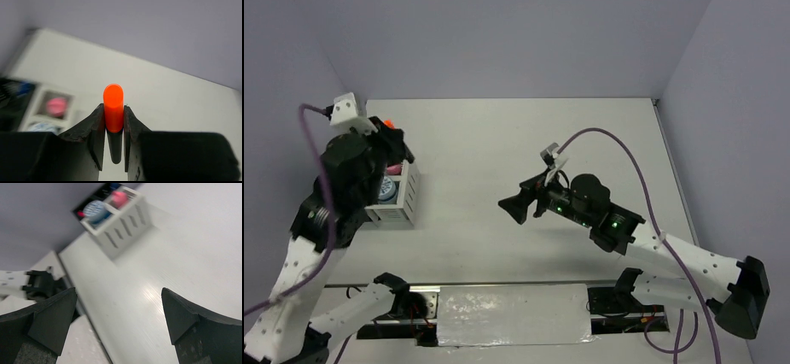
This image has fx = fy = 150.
| the orange cap at column 113, row 107 camera range | 0.113 meters |
| the pink jar at column 56, row 107 camera range | 0.361 meters |
| the spot at pixel column 96, row 126 camera range | 0.090 meters |
| the spot at pixel column 105, row 98 camera range | 0.115 meters |
| the spot at pixel column 205, row 61 camera range | 0.706 meters |
| the spot at pixel column 226, row 148 camera range | 0.034 meters |
| shallower of the spot at pixel column 8, row 114 and the spot at pixel column 151, row 61 | the spot at pixel column 8, row 114 |
